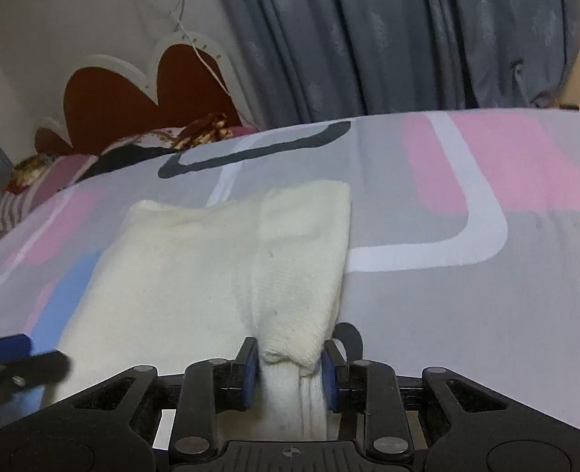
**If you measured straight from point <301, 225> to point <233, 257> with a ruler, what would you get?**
around 41 mm

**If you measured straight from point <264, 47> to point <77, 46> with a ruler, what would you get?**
around 932 mm

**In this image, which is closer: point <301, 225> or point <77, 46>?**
point <301, 225>

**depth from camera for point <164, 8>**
around 1043 mm

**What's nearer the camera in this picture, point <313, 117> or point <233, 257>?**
point <233, 257>

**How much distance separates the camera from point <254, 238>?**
around 183 mm

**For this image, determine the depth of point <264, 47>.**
around 1033 mm

